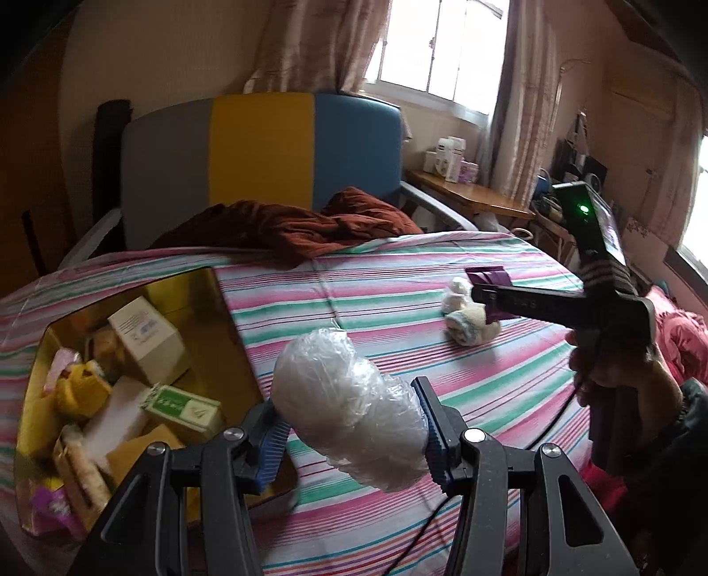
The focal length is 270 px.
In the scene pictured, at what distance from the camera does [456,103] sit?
1.198 meters

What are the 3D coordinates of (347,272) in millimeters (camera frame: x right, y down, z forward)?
(-8, -59, 432)

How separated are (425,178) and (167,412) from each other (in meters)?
1.315

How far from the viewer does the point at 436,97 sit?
1.150 metres

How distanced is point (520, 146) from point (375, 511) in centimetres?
180.6

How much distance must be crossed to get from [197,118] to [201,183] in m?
0.255

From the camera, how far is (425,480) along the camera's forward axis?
0.191m

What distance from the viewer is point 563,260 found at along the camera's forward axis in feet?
5.539

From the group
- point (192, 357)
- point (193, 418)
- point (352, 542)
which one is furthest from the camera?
point (192, 357)

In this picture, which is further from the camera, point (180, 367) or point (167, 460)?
point (180, 367)

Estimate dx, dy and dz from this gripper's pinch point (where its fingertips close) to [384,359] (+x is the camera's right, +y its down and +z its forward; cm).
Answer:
(3.6, 2.0, 16.8)

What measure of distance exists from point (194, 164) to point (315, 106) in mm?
483

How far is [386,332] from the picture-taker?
33.4cm

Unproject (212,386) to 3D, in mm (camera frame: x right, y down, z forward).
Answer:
(-140, 76, 238)

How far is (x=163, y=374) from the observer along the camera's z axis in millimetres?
214

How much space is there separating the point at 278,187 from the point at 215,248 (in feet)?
1.814

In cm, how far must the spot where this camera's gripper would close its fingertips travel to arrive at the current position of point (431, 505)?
14.4

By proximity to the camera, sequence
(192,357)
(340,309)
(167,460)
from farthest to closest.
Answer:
(340,309) > (192,357) > (167,460)

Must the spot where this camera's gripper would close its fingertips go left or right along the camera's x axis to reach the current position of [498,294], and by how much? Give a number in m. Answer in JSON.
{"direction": "right", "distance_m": 0.108}

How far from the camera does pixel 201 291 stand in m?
0.315

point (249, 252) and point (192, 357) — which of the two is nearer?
point (192, 357)

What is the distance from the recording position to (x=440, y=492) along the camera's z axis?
18.2 cm

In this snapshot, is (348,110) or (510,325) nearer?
(510,325)

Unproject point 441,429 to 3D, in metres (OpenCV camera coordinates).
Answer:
(0.029, 0.039, 0.079)

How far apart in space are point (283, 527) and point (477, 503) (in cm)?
17.3

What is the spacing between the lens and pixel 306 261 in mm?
440

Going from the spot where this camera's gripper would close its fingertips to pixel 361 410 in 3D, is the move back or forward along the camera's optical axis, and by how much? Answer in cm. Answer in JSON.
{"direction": "back", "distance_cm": 4.3}
